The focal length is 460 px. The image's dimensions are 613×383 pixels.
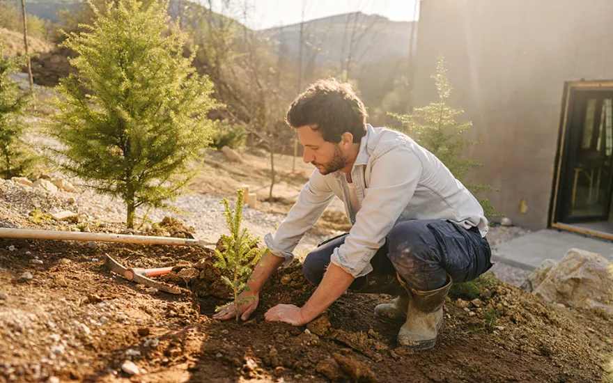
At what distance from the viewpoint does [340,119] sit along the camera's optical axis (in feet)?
7.69

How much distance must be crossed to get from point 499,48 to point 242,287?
6.60 meters

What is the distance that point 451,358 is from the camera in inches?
98.5

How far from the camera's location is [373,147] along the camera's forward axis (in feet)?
7.80

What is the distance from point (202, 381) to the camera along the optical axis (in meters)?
1.79

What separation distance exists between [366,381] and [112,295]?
137 cm

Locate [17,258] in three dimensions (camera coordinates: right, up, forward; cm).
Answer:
(-168, -39, 268)

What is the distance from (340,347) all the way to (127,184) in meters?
2.33

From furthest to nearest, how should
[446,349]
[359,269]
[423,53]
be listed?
[423,53] → [446,349] → [359,269]

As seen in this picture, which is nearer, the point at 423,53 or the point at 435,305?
the point at 435,305

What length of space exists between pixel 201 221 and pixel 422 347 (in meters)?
4.38

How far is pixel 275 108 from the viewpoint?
59.0ft

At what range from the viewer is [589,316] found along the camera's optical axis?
157 inches

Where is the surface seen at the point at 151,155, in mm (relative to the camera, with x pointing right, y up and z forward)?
(-1268, 293, 3785)

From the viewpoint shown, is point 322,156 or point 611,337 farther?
point 611,337

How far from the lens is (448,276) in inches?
98.3

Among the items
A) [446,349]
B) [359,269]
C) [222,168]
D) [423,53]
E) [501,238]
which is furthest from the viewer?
[222,168]

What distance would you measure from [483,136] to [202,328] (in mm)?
6519

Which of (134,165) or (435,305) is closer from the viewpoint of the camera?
(435,305)

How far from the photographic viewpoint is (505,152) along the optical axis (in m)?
7.40

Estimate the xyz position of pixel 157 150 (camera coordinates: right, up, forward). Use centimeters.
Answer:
(-122, 34, 379)

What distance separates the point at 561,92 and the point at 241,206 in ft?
19.9

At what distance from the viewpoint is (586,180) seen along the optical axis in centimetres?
733
